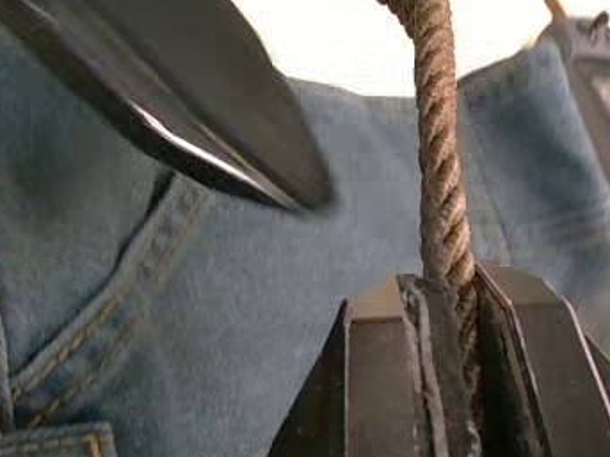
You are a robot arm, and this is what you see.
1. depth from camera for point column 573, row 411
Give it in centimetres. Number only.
6
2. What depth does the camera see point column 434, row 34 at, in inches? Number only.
4
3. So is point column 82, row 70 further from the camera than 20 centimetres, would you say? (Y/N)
N
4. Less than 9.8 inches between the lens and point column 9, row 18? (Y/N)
Y
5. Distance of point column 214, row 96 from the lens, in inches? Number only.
4
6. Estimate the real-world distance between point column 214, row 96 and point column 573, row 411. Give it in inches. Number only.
3
